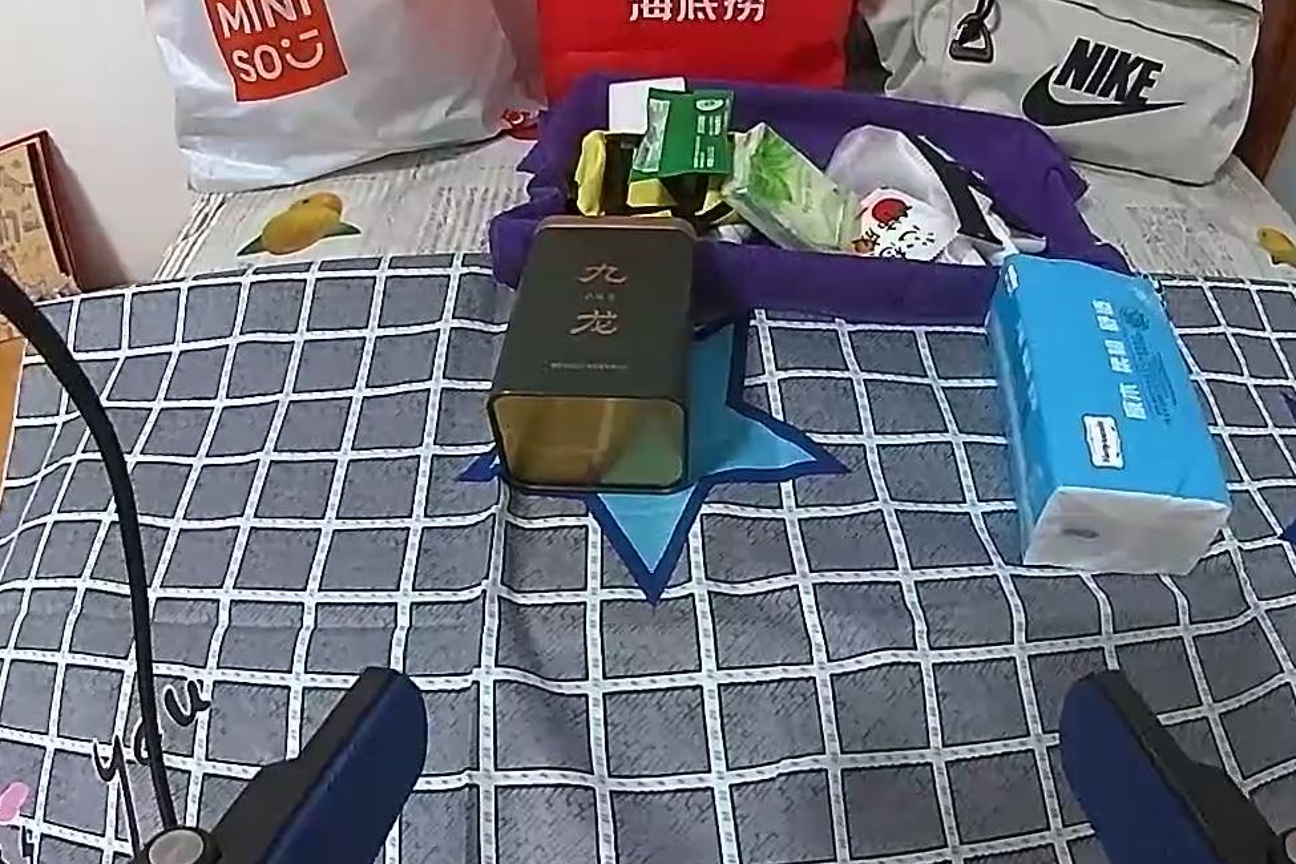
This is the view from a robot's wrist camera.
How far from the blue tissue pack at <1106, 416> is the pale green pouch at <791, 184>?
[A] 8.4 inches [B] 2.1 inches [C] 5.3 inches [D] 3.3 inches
[A]
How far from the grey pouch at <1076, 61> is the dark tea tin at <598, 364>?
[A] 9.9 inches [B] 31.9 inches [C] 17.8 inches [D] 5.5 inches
[C]
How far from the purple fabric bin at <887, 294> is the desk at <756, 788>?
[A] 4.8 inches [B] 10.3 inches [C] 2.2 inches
[B]
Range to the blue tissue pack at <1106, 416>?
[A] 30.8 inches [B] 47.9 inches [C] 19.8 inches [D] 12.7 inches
[D]
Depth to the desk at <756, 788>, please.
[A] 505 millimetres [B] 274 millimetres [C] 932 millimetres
[B]
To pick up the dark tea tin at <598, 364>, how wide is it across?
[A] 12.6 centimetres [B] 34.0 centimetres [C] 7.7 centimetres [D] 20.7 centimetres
[C]
